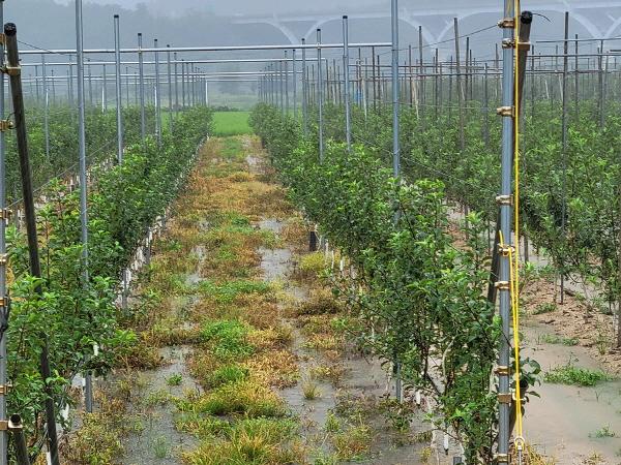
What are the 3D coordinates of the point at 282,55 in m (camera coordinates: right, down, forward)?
(-1.34, -8.37, 49.28)

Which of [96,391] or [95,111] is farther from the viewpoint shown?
[95,111]

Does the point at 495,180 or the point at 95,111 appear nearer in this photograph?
the point at 495,180

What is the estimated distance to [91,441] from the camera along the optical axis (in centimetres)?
769

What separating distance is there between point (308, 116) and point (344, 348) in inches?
786

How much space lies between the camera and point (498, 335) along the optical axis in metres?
5.29

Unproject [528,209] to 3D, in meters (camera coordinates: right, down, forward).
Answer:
(2.74, -0.29, 13.15)

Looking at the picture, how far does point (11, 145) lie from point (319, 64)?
244 inches

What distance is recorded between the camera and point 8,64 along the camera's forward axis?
4.92m

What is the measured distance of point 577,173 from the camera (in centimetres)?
1191

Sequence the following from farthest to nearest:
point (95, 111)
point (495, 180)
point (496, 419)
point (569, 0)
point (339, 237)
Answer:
1. point (569, 0)
2. point (95, 111)
3. point (495, 180)
4. point (339, 237)
5. point (496, 419)

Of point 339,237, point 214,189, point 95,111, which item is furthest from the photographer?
point 95,111

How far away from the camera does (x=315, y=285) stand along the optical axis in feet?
45.5

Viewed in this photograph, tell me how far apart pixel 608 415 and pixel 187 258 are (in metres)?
8.45

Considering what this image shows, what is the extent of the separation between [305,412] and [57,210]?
10.1 ft

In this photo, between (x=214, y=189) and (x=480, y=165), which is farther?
(x=214, y=189)

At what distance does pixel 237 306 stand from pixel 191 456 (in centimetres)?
527

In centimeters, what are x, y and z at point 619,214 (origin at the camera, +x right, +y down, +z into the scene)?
(298, -17, 1009)

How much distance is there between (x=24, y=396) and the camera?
527cm

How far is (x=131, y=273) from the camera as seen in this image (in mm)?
12742

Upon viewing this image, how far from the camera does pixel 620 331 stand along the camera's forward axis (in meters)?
10.0

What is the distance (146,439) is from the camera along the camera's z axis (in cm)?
808

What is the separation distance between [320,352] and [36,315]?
565 centimetres
